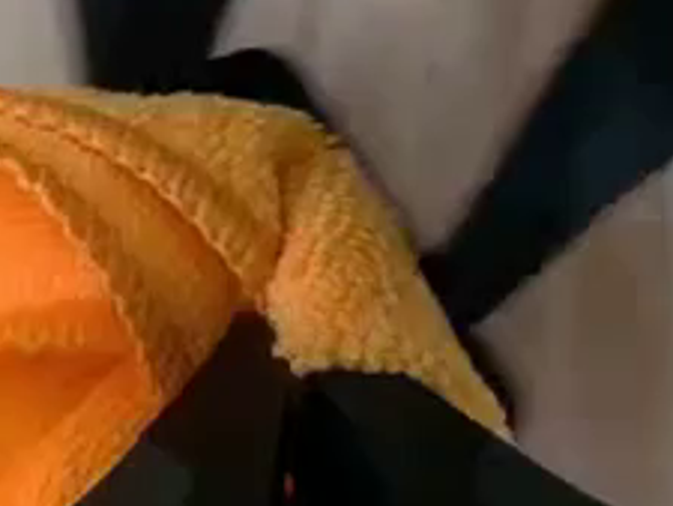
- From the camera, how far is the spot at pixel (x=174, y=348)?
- It's roughly 4.3in from the lens.
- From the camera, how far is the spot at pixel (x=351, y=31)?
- It's roughly 6.7in from the lens.
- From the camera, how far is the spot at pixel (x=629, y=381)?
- It's roughly 5.9in from the lens.
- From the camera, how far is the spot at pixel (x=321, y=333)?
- It's roughly 3.8in from the lens.
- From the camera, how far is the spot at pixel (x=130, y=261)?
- It's roughly 4.4in from the lens.
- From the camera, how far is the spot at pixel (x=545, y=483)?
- It's roughly 2.8in from the lens.
